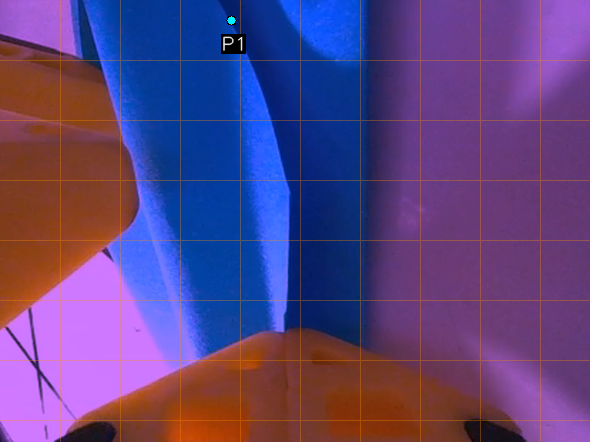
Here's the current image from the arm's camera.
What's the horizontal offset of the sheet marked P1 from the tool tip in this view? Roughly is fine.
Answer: 1 centimeter left
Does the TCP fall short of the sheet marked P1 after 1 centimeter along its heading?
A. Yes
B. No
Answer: A
